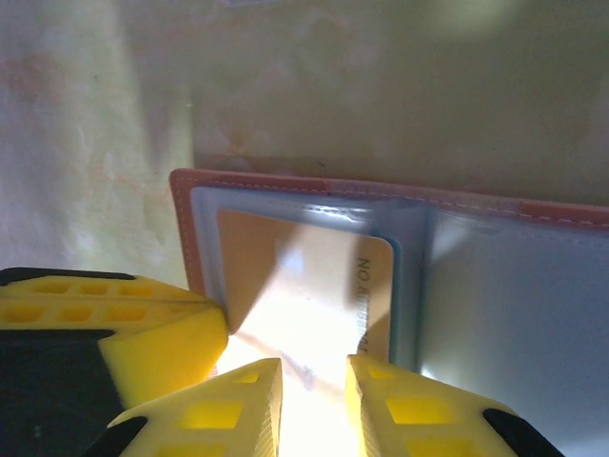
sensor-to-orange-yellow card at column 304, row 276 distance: 95 millimetres
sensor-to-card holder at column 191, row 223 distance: 126 millimetres
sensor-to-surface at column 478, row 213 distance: 78 millimetres
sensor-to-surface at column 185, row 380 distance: 105 millimetres
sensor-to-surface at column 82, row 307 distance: 103 millimetres
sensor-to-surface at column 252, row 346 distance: 118 millimetres
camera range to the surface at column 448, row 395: 69 millimetres
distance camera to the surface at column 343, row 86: 88 millimetres
